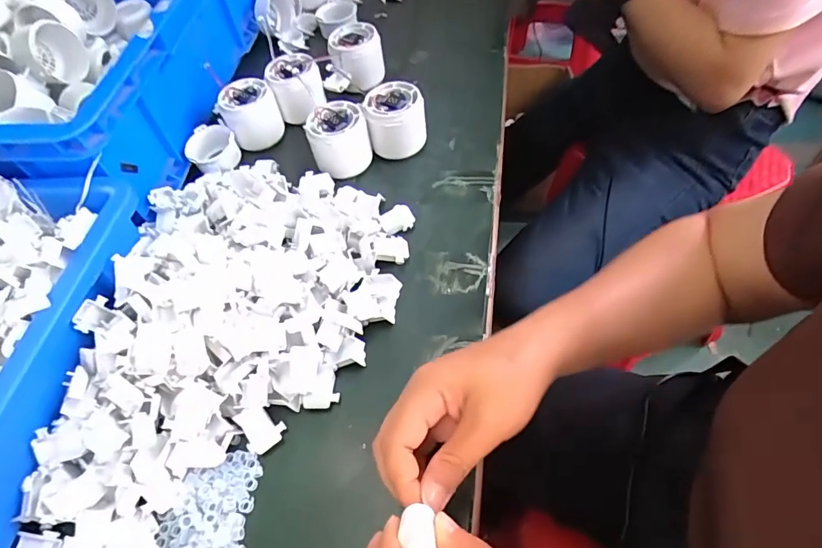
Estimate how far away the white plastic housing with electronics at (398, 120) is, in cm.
47.6
